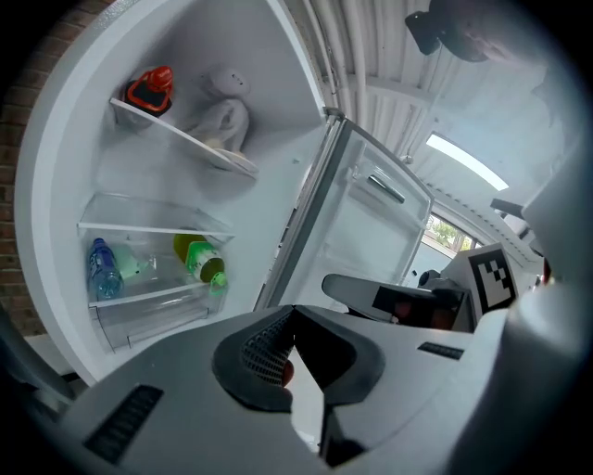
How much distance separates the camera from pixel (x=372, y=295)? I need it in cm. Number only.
10.3
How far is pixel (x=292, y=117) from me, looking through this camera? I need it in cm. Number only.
34.4
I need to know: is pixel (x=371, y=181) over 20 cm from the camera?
Yes
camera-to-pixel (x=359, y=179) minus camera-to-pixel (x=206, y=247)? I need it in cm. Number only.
-7.2
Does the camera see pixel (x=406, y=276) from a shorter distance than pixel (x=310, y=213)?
No
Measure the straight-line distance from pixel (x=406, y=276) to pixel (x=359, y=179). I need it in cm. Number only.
42.9
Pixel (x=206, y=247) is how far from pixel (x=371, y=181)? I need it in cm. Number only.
51.3
